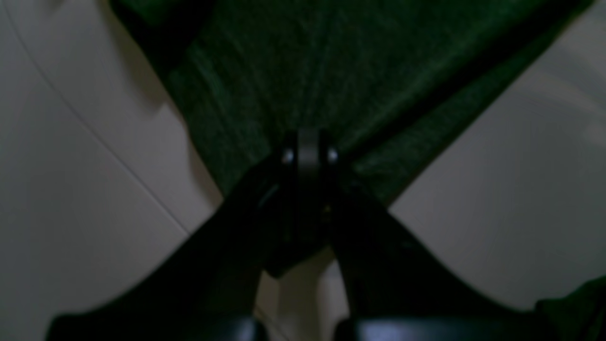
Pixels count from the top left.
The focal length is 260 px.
What is the distance between the camera and pixel <105, 133>?
A. 22 mm
B. 68 mm
C. 38 mm
D. 120 mm
Answer: D
What is the distance between the camera and pixel <96, 74>?
A. 120 mm
B. 75 mm
C. 190 mm
D. 47 mm
Answer: A
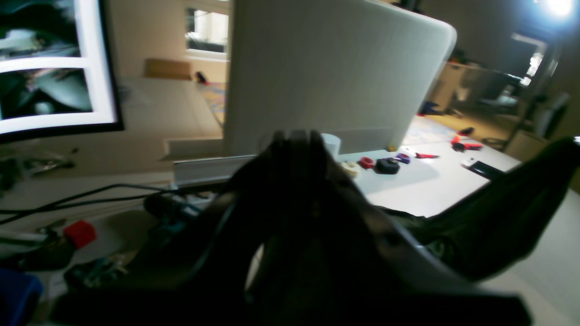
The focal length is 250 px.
What is the distance between the camera and pixel <287, 119>?
A. 669 mm
B. 1030 mm
C. 1587 mm
D. 434 mm
Answer: A
What is the distance between the camera and pixel <81, 43>?
A. 196 mm
B. 332 mm
C. 116 mm
D. 68 mm
Answer: B
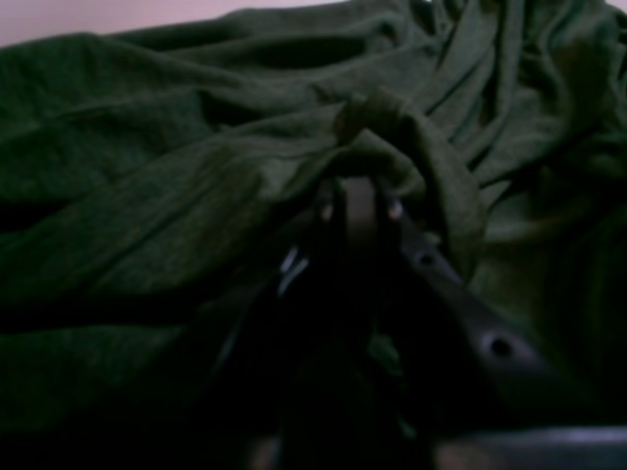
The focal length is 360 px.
What is the distance between the camera and pixel <576, 125>?
A. 200 mm
B. 419 mm
Answer: A
What is the distance between the camera and pixel <41, 395>?
A. 66 mm
B. 102 mm
C. 159 mm
Answer: B
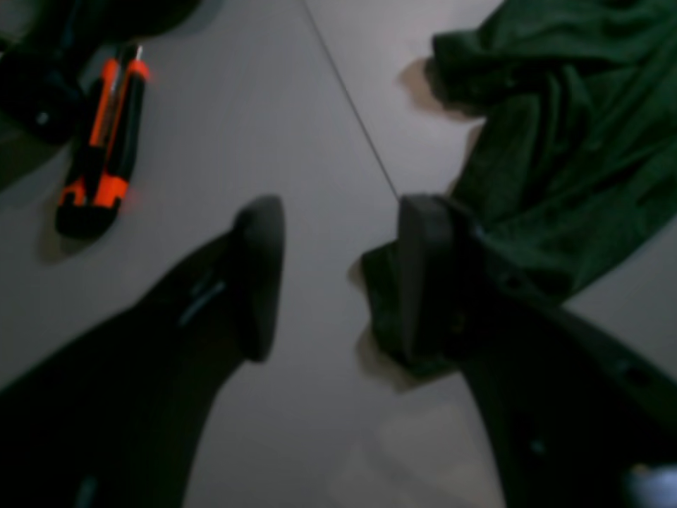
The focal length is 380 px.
What is the distance between the camera and pixel <315, 115>?
A. 303 mm
B. 147 mm
Answer: A
What is the distance between the camera and pixel <434, 136>?
A. 288 mm
B. 1170 mm
C. 143 mm
D. 581 mm
Answer: A
